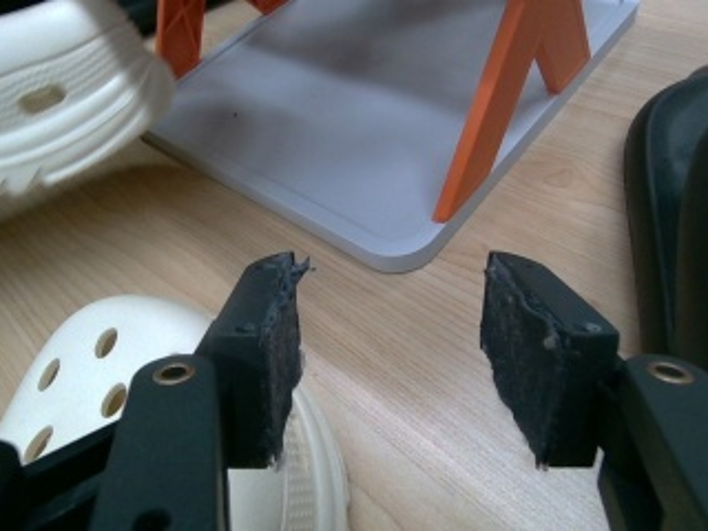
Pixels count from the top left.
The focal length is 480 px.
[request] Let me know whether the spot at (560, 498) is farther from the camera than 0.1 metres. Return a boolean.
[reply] True
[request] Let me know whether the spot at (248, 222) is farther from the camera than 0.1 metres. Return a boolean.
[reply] True
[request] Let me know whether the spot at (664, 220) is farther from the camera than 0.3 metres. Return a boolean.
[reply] False
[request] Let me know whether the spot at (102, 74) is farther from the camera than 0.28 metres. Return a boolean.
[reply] False
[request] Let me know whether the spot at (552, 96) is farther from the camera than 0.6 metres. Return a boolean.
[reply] False
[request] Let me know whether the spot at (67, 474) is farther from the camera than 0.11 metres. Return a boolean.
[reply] False
